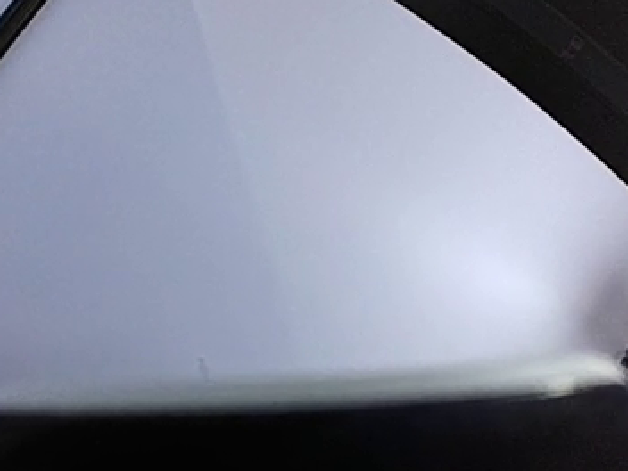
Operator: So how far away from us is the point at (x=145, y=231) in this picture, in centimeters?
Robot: 76.0 cm
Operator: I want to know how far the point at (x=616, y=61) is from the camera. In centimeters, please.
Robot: 259.0 cm
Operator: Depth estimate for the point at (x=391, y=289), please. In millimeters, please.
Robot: 772 mm
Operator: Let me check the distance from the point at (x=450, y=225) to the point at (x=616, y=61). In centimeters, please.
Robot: 234.7 cm
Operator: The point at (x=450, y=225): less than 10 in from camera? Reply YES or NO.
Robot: NO
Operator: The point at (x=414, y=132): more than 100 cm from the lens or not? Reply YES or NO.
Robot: NO
